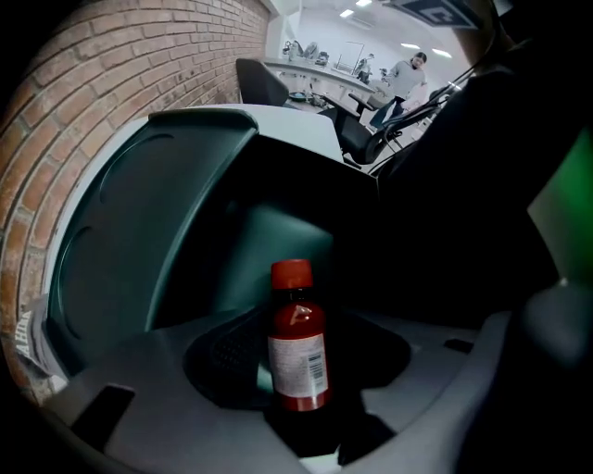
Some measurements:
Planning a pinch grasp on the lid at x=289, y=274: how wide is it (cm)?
1.8
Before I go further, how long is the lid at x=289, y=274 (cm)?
2.5
